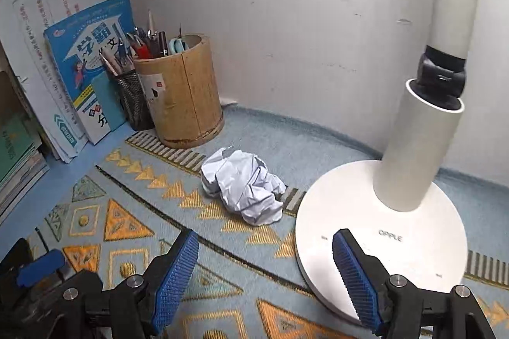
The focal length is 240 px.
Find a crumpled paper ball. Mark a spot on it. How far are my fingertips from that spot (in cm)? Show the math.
Where the fingertips would meet: pixel (264, 236), depth ≈ 12.9 cm
Crumpled paper ball: pixel (243, 189), depth ≈ 17.8 cm
Forward = object depth - fingertip depth = 17.8 - 12.9 = 4.9 cm
Right of the fingertips ≈ -1.6 cm
Down from the fingertips ≈ -2.3 cm
Straight-line distance = sqrt(forward^2 + right^2 + down^2) = sqrt(4.9^2 + (-1.6)^2 + (-2.3)^2) = 5.6 cm
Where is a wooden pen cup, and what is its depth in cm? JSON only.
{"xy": [183, 94], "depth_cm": 23.6}
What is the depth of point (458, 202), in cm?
18.8
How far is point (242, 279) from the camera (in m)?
0.170
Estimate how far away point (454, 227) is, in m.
0.156
